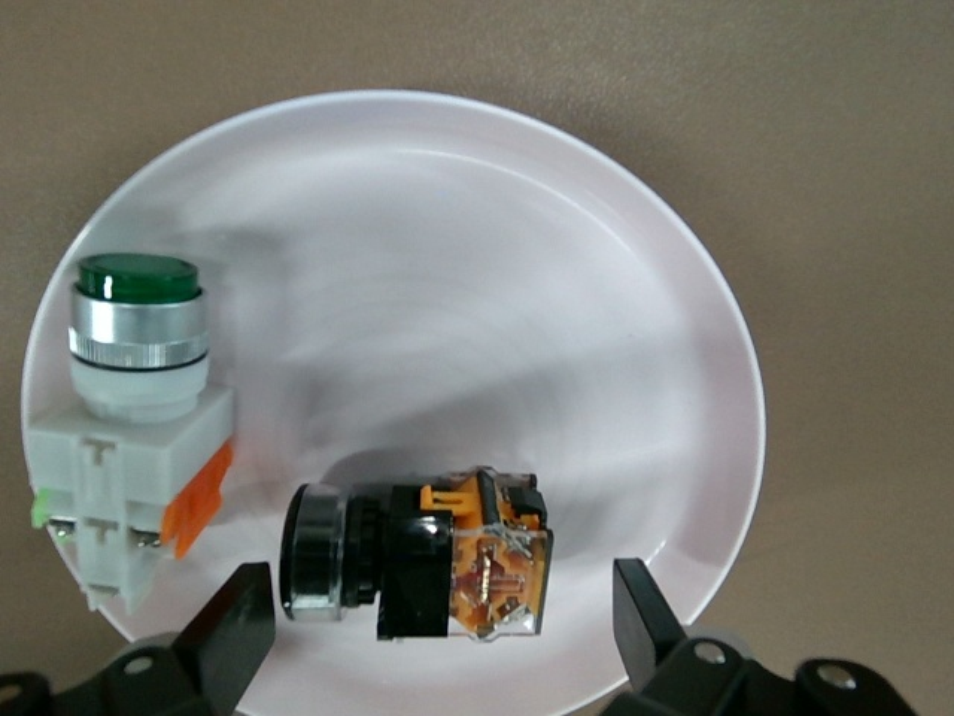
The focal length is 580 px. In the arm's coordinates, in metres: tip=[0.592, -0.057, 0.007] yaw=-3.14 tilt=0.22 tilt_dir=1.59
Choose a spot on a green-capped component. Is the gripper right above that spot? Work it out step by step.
Green-capped component: pixel (111, 276)
Going straight down, the gripper lands at: (442, 570)
Offset right in the image ≈ -0.066 m
Offset up in the image ≈ 0.089 m
Image right, in the arm's axes = (cos(yaw), sin(yaw)) = (cos(-3.14), sin(-3.14)) = (-1.000, -0.002)
Image up, in the arm's axes = (-sin(yaw), cos(yaw)) = (0.002, -1.000)
Move = offset right · image right + offset up · image up = -0.066 · (-1.000, -0.002) + 0.089 · (0.002, -1.000) = (0.066, -0.089) m
Target = tip + move = (0.592, -0.057) + (0.066, -0.089) = (0.658, -0.146) m
Length of the move = √(0.066² + (-0.089)²) = 0.111 m
Lined up (within 0.02 m)? 0.111 ≥ 0.02, so no
